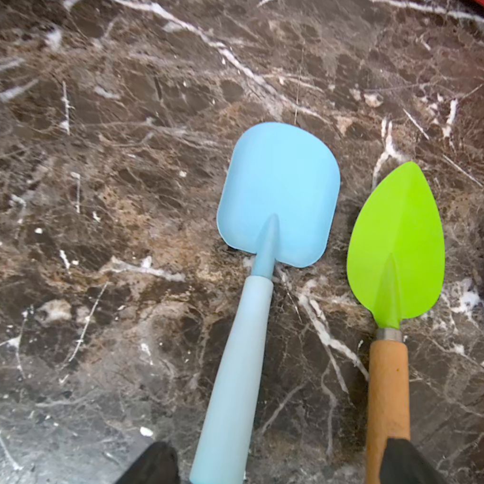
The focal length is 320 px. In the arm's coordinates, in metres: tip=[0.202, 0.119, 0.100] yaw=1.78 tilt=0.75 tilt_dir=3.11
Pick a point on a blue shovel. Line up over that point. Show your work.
Blue shovel: pixel (279, 196)
Going straight down, the gripper lands at: (252, 419)
Gap right in the picture ≈ 0.016 m
Gap up in the picture ≈ 0.121 m
Picture right, in the arm's axes = (cos(yaw), sin(yaw)) = (cos(1.78), sin(1.78)) = (-0.208, 0.978)
Picture up, in the arm's axes = (-sin(yaw), cos(yaw)) = (-0.978, -0.208)
Move = gap right · picture right + gap up · picture up = 0.016 · (-0.208, 0.978) + 0.121 · (-0.978, -0.208) = (-0.122, -0.010) m
New position = tip + move = (0.202, 0.119) + (-0.122, -0.010) = (0.080, 0.109) m
Length of the move = √((-0.122)² + (-0.010)²) = 0.122 m
Already lined up (within 0.02 m)? 0.122 ≥ 0.02, so no
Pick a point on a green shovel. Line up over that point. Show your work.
Green shovel: pixel (396, 251)
Going straight down, the gripper lands at: (252, 419)
Gap right in the picture ≈ 0.100 m
Gap up in the picture ≈ 0.096 m
Picture right, in the arm's axes = (cos(yaw), sin(yaw)) = (cos(1.78), sin(1.78)) = (-0.208, 0.978)
Picture up, in the arm's axes = (-sin(yaw), cos(yaw)) = (-0.978, -0.208)
Move = gap right · picture right + gap up · picture up = 0.100 · (-0.208, 0.978) + 0.096 · (-0.978, -0.208) = (-0.115, 0.078) m
New position = tip + move = (0.202, 0.119) + (-0.115, 0.078) = (0.087, 0.197) m
Length of the move = √((-0.115)² + 0.078²) = 0.139 m
Already lined up (within 0.02 m)? 0.139 ≥ 0.02, so no
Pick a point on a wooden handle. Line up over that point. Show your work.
Wooden handle: pixel (387, 402)
Going straight down, the gripper lands at: (252, 419)
Gap right in the picture ≈ 0.075 m
Gap up in the picture ≈ 0.007 m
Picture right, in the arm's axes = (cos(yaw), sin(yaw)) = (cos(1.78), sin(1.78)) = (-0.208, 0.978)
Picture up, in the arm's axes = (-sin(yaw), cos(yaw)) = (-0.978, -0.208)
Move = gap right · picture right + gap up · picture up = 0.075 · (-0.208, 0.978) + 0.007 · (-0.978, -0.208) = (-0.022, 0.072) m
New position = tip + move = (0.202, 0.119) + (-0.022, 0.072) = (0.180, 0.191) m
Length of the move = √((-0.022)² + 0.072²) = 0.075 m
Already lined up (within 0.02 m)? 0.075 ≥ 0.02, so no
